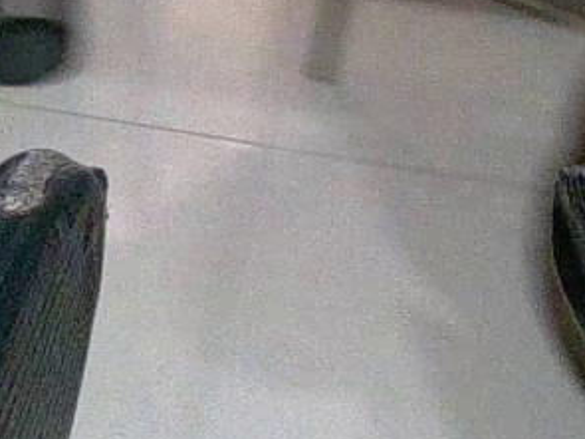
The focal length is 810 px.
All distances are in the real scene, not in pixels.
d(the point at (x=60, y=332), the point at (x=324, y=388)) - 89.4 cm
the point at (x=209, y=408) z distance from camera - 91.6 cm
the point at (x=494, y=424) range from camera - 95.7 cm
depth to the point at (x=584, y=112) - 97.1 cm
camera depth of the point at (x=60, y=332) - 8.2 cm
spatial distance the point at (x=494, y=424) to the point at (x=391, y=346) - 14.4 cm
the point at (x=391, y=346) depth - 101.0 cm
